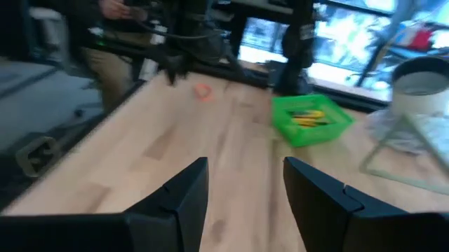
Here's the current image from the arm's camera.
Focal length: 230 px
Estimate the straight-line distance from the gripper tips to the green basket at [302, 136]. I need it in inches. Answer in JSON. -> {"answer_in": 14.0}
